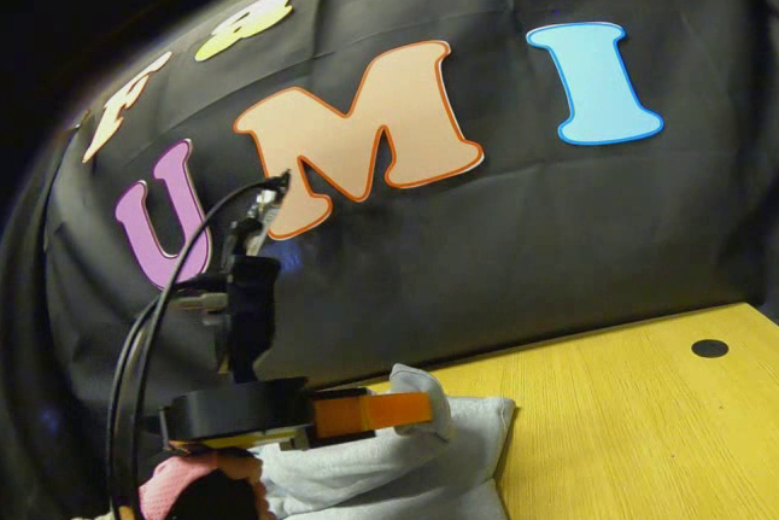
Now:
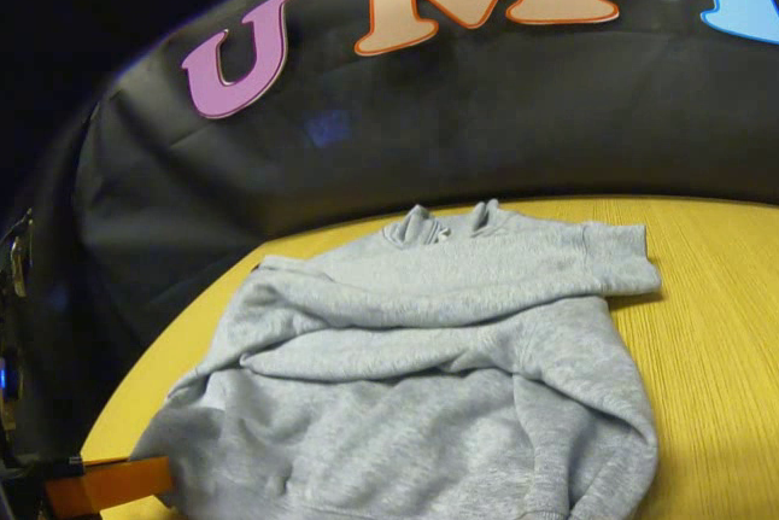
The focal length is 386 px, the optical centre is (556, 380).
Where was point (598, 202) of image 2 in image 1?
[506, 357]
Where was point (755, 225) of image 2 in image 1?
[644, 350]
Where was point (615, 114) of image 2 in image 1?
[501, 272]
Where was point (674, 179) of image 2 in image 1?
[568, 319]
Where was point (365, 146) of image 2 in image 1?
[305, 330]
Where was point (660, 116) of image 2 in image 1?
[541, 263]
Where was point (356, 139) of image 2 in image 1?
[295, 323]
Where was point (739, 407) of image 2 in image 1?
out of view
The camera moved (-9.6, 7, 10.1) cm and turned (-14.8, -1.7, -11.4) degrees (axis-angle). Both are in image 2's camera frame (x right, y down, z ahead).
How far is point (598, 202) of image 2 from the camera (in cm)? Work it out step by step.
In image 1: (506, 357)
Lens distortion: too large to triangulate
Depth by eye ≈ 48.4 cm
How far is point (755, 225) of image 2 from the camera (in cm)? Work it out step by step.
In image 1: (644, 350)
Lens distortion: too large to triangulate
Depth by eye ≈ 42.2 cm
